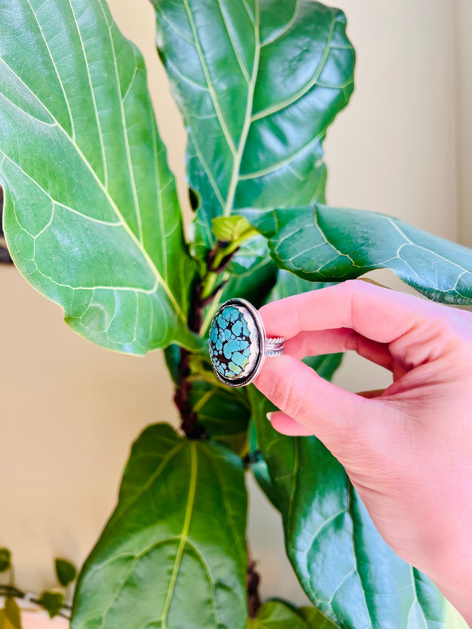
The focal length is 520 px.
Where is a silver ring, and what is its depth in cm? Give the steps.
Pixel: (240, 343)
Edge pixels: (237, 299), (242, 386)
Size in the image = √((242 - 237)² + (386 - 299)²) = 87 px
Actual size ≈ 2.8 cm
Distance from the camera = focal length · actual size / size in the image = 520 · 2.8 / 87 = 16.7 cm
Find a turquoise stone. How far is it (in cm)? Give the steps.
Pixel: (230, 342)
Edge pixels: (229, 306), (231, 378)
Size in the image = √((231 - 229)² + (378 - 306)²) = 72 px
Actual size ≈ 2.4 cm
Distance from the camera = focal length · actual size / size in the image = 520 · 2.4 / 72 = 17.3 cm
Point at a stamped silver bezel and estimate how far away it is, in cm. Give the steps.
Pixel: (253, 339)
Edge pixels: (245, 385), (247, 301)
Size in the image = √((247 - 245)² + (385 - 301)²) = 84 px
Actual size ≈ 2.7 cm
Distance from the camera = focal length · actual size / size in the image = 520 · 2.7 / 84 = 16.7 cm
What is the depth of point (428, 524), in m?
0.164
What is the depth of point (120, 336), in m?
0.181
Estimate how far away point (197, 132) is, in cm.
23.2
